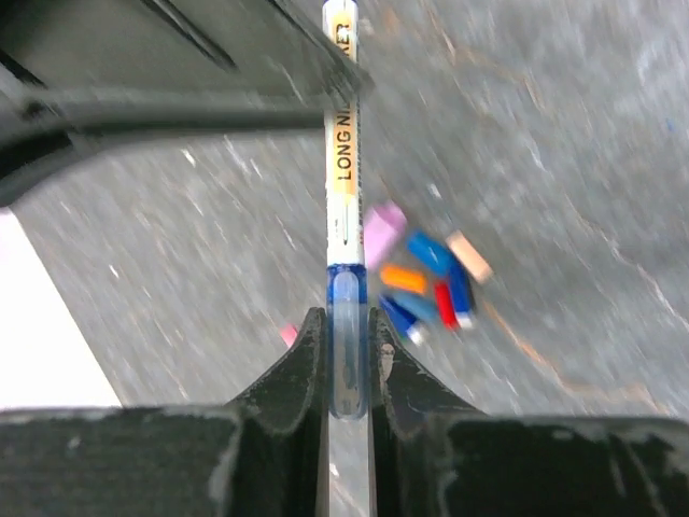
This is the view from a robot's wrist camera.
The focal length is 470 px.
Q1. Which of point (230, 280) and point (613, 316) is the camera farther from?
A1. Point (230, 280)

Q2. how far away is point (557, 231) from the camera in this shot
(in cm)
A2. About 26.6 centimeters

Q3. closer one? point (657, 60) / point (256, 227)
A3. Point (657, 60)

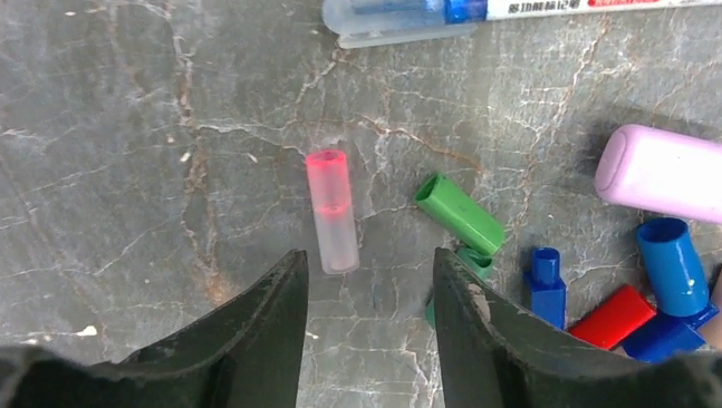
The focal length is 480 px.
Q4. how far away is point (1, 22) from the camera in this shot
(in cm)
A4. About 14.2 centimeters

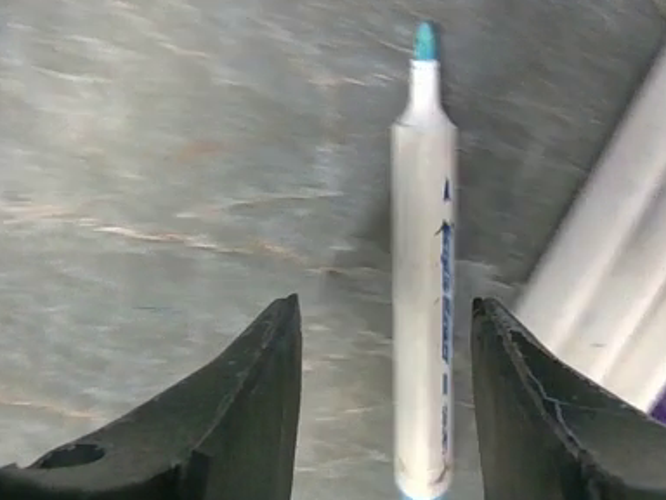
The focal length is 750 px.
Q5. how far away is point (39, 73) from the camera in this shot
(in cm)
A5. About 16.2 centimeters

